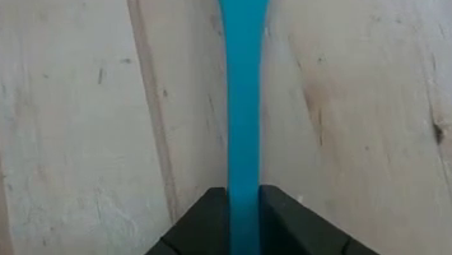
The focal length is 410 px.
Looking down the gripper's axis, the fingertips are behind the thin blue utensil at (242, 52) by 2 cm.
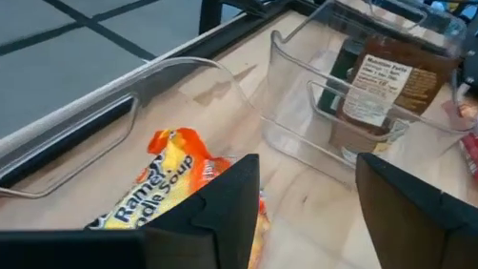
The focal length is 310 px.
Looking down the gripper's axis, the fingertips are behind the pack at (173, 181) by 7 cm.
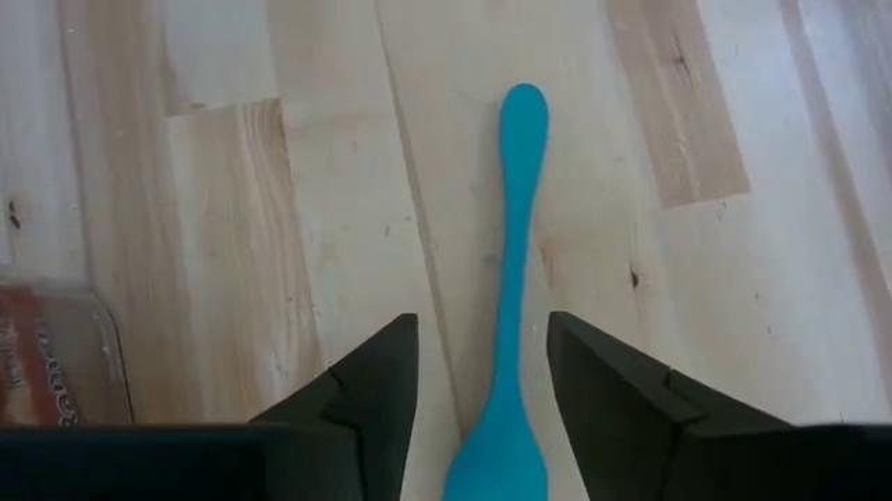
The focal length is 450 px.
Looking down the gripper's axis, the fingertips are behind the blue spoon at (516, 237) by 6 cm.
